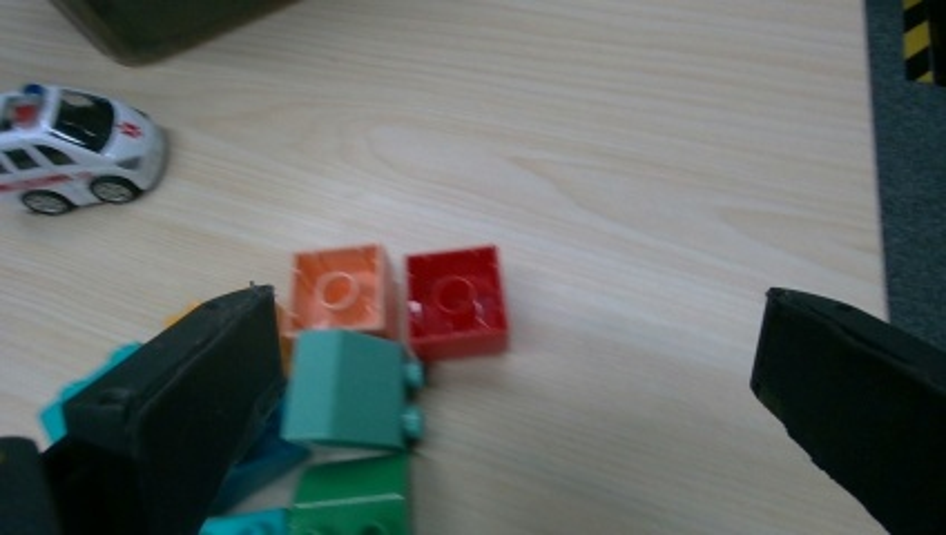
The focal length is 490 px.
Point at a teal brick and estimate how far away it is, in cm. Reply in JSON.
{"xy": [344, 388], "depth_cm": 13.7}
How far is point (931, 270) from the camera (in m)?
0.877
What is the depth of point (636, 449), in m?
0.152
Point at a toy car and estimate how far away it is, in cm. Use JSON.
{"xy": [68, 152], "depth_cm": 18.9}
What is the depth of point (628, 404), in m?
0.159
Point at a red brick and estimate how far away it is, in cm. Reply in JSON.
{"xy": [454, 299], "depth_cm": 16.2}
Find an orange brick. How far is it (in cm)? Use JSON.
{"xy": [340, 288], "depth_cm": 16.3}
